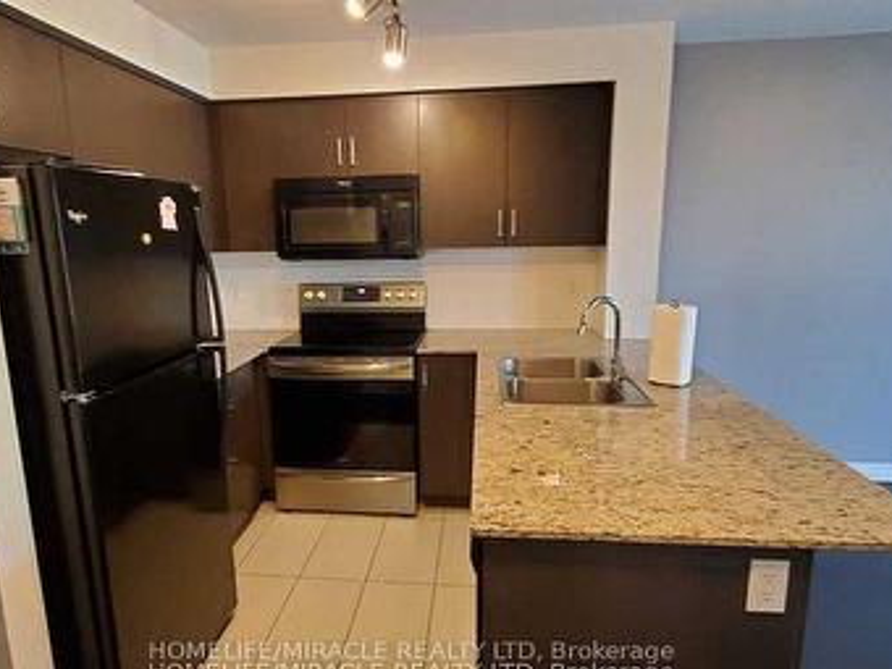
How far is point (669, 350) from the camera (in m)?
2.17
